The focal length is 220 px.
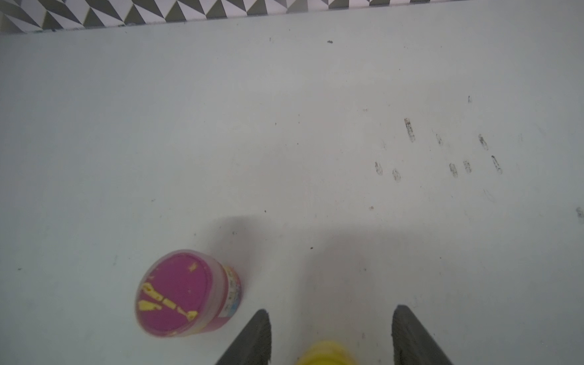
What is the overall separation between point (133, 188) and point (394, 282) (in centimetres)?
19.4

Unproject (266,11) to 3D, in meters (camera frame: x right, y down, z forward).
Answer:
(-0.029, -0.193, 0.284)

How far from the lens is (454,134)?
16.5 cm

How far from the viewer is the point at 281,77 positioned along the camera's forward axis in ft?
0.760

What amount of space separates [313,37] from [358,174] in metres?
0.183

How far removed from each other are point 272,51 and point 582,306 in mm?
311

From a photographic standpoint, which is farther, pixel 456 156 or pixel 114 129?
pixel 114 129

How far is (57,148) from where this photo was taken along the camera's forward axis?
0.217 meters

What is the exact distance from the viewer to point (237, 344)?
0.072m

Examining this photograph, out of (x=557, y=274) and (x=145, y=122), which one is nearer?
(x=557, y=274)

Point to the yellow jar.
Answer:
[325,363]

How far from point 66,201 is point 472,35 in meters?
0.404

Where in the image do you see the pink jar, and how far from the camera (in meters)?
(180, 294), 0.099 meters

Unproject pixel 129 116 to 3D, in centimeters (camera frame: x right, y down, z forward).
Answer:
(-14.7, -5.5, 22.8)

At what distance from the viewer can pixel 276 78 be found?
9.13 inches

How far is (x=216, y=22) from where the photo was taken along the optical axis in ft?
0.982

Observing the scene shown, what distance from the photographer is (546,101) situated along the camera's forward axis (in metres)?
0.170

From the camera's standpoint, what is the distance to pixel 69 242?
16.7 centimetres
